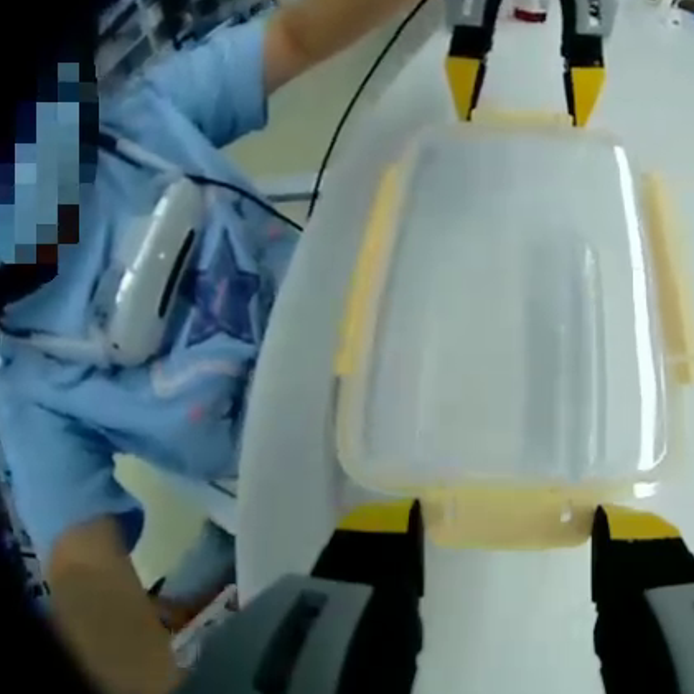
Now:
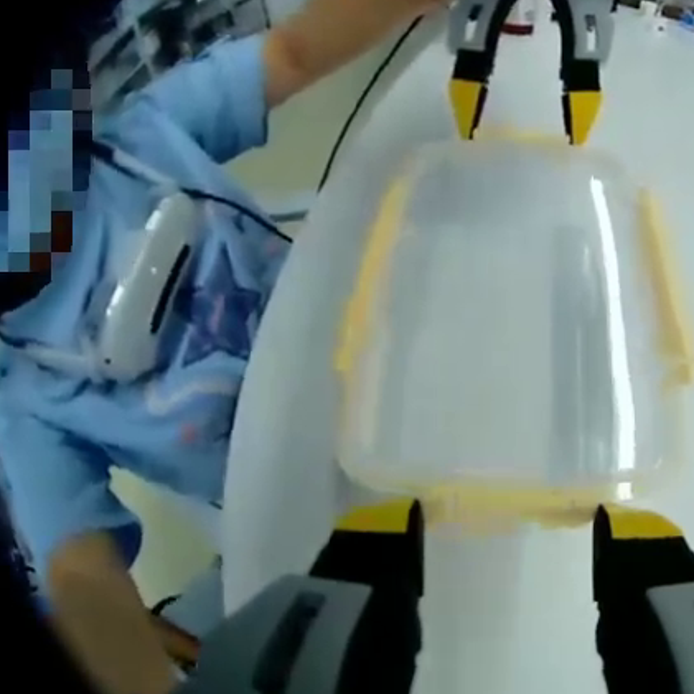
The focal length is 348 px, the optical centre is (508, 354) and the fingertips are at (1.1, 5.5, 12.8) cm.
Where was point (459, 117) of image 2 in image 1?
[456, 97]
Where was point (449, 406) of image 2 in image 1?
[451, 400]
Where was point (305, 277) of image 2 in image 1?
[311, 270]
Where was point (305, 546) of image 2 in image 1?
[307, 545]
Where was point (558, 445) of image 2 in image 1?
[555, 445]
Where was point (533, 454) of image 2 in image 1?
[531, 448]
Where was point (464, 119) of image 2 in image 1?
[461, 99]
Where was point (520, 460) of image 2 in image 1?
[517, 460]
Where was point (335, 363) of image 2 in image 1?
[336, 365]
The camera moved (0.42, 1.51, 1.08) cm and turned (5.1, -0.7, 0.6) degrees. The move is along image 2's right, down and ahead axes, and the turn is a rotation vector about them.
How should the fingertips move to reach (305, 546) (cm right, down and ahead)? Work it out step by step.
Match in image 1: (307, 545)
Lens distortion: too large to triangulate
Estimated depth ≈ 15.5 cm
Right of the camera ≈ -11.9 cm
Down from the camera ≈ 11.3 cm
From the fingertips = (right, down, depth) − fingertips = (-11.9, 11.3, 15.5) − (1.1, 5.5, 12.8) = (-13.0, 5.8, 2.7) cm
Would the fingertips close on that exact spot? no
